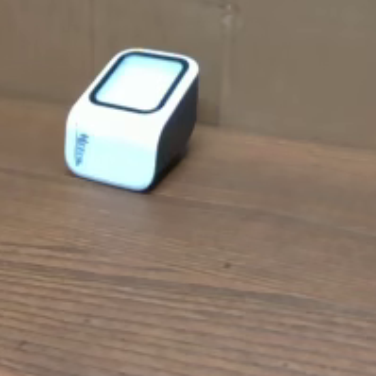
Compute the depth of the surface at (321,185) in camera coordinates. roughly 55 centimeters
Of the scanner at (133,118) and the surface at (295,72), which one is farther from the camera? the surface at (295,72)
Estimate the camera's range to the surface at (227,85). roughly 65 centimeters
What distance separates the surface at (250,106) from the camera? roughly 65 centimeters
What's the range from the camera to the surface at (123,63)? roughly 58 centimeters
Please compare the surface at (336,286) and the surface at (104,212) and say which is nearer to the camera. the surface at (336,286)
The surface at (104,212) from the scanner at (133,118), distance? roughly 8 centimeters
